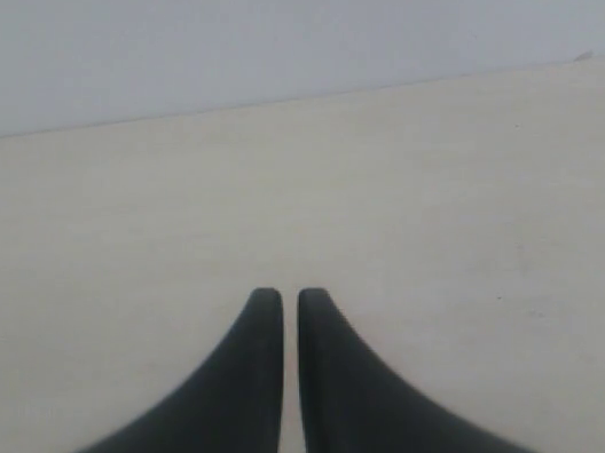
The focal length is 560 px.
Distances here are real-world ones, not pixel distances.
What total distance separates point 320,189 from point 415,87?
0.229 meters

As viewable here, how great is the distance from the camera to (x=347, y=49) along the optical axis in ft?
2.005

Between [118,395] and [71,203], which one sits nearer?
[118,395]

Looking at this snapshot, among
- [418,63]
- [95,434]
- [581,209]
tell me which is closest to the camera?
[95,434]

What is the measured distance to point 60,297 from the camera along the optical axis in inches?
16.08

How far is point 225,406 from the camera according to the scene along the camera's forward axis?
71 mm

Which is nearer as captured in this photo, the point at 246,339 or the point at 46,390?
the point at 246,339

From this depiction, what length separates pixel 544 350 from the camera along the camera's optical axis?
1.114 feet

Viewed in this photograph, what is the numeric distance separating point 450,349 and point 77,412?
0.727ft

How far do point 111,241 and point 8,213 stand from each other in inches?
4.75

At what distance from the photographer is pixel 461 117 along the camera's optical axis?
0.581m

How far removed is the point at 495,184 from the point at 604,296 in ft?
0.456

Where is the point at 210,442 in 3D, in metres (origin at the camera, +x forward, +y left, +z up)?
(0.061, 0.010, -0.023)

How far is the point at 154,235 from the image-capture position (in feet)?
1.511

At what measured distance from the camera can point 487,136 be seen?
0.544 metres

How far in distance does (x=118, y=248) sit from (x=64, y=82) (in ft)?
0.844

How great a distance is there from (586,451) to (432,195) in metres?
0.231

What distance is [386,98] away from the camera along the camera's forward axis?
629mm

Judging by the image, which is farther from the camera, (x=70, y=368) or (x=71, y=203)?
(x=71, y=203)

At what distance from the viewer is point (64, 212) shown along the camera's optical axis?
1.631 ft

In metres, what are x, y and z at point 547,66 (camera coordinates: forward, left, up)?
(0.657, -0.284, 0.186)

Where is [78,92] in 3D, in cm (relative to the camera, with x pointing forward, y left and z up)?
(61.0, 24.5, 14.8)

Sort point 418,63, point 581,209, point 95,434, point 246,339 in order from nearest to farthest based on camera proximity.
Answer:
1. point 246,339
2. point 95,434
3. point 581,209
4. point 418,63
